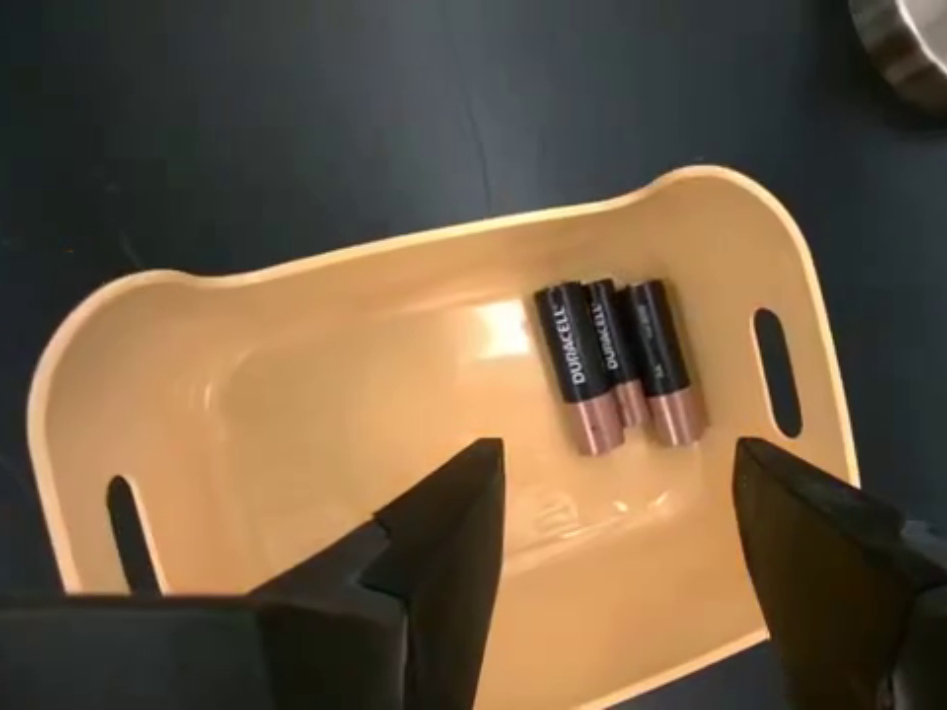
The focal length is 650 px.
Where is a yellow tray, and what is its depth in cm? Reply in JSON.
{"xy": [212, 395], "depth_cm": 16.3}
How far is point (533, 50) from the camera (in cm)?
19.3
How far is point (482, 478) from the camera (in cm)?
8.9
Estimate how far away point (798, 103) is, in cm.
21.7
